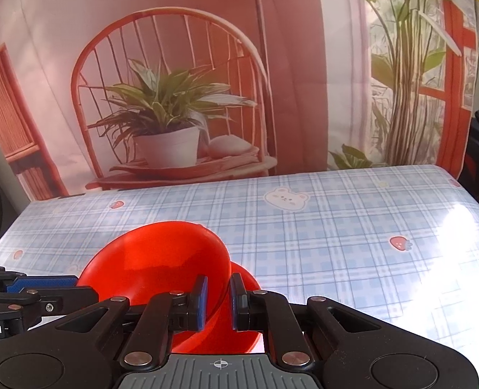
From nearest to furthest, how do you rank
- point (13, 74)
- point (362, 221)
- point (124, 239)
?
1. point (124, 239)
2. point (362, 221)
3. point (13, 74)

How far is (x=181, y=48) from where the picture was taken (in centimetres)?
43.3

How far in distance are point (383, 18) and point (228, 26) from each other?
29.8 cm

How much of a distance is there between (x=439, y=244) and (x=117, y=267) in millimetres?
372

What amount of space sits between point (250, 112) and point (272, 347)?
0.500m

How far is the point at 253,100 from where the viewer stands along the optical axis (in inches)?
19.75

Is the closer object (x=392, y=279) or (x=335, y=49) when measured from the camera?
(x=392, y=279)

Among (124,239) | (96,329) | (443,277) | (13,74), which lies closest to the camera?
(96,329)

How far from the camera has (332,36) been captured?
1.347 feet

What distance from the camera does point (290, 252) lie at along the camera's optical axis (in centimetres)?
31.5

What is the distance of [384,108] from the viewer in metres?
0.483

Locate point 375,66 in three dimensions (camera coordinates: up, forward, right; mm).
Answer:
(256, 437, 271)

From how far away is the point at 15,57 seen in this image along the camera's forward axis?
396mm

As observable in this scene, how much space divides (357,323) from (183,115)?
50.7cm

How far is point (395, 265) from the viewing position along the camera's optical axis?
270 millimetres

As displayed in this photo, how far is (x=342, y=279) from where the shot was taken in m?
0.271

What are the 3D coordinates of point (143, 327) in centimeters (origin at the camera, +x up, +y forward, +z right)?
(-3.7, 6.6, -2.7)

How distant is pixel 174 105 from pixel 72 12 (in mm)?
309

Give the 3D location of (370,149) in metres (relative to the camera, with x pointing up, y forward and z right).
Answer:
(0.105, 0.550, 0.296)

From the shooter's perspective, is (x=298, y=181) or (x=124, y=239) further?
(x=298, y=181)

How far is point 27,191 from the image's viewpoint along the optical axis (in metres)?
0.628

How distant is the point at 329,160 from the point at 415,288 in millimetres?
379

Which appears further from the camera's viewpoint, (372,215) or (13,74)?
(13,74)
